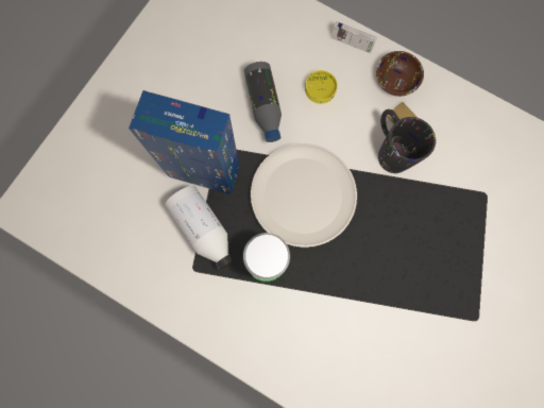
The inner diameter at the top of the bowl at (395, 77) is 3.3 in.
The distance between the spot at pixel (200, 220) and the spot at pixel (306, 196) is 8.1 in.
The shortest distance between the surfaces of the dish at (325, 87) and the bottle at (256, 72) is 2.4 in.
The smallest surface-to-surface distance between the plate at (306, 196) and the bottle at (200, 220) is 2.4 in.
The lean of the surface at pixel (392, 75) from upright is 89°.
